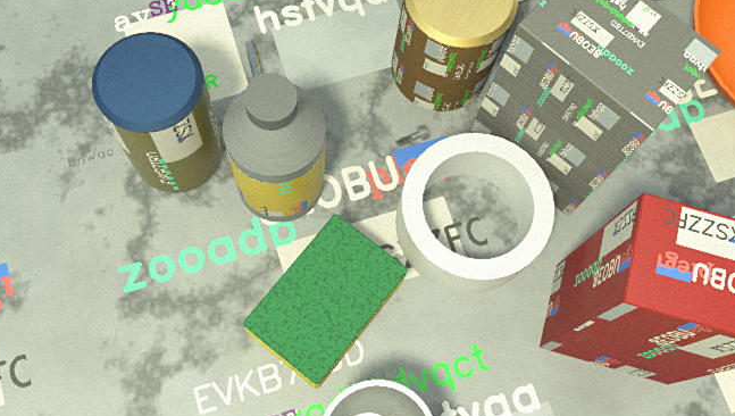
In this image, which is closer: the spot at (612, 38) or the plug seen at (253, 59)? The spot at (612, 38)
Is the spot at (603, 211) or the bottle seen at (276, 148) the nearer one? The bottle seen at (276, 148)
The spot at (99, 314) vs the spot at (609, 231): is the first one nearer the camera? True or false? False
